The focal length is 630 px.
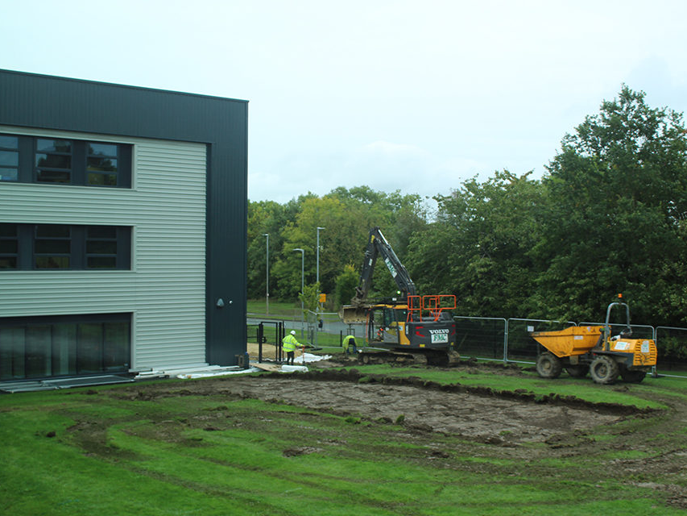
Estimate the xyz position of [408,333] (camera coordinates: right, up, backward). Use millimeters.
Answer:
(2593, -2996, -25173)

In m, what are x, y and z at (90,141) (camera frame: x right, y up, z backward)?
(-9.01, 4.14, -22.35)

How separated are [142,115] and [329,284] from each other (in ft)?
170

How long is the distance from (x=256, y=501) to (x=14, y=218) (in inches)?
625

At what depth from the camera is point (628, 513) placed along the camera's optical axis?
8725 mm

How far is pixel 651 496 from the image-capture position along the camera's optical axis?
9.44m

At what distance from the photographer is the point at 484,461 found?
37.3 ft

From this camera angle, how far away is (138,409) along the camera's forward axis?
1647cm

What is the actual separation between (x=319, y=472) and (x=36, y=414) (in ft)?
29.5

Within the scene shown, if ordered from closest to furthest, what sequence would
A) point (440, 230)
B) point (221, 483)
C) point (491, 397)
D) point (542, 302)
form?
1. point (221, 483)
2. point (491, 397)
3. point (542, 302)
4. point (440, 230)

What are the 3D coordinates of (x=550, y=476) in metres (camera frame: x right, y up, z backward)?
(3.39, -3.58, -10.41)

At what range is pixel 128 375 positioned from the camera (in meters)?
22.4

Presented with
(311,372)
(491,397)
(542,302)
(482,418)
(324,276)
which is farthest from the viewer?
(324,276)

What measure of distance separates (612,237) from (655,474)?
1658 cm

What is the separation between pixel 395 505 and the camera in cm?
898

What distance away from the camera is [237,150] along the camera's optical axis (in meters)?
25.2

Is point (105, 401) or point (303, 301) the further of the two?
point (303, 301)

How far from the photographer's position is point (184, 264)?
78.8ft

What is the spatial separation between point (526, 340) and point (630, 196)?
23.7ft

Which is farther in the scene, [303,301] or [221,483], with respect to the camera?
[303,301]

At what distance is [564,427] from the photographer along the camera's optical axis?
14605 millimetres

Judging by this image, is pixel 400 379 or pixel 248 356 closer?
pixel 400 379

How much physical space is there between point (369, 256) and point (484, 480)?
1894 centimetres
